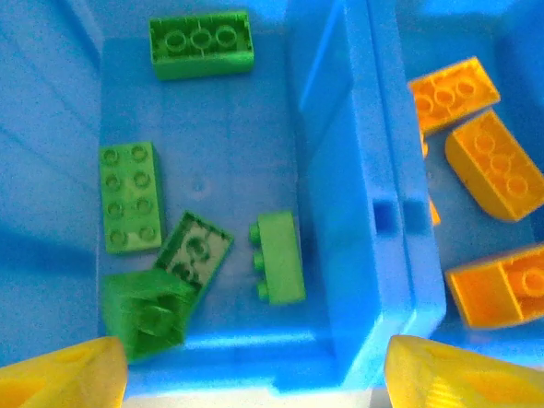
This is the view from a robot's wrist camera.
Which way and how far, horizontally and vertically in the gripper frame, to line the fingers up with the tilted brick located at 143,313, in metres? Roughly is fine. left by 0.05 metres, down by 0.04 metres
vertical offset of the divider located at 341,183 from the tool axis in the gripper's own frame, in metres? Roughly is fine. up by 0.02 metres
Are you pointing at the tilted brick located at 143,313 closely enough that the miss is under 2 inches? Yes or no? no
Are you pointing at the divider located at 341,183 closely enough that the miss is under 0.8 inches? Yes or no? no
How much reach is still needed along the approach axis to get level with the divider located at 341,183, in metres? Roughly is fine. 0.07 metres
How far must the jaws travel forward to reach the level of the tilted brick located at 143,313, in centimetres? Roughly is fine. 7 centimetres
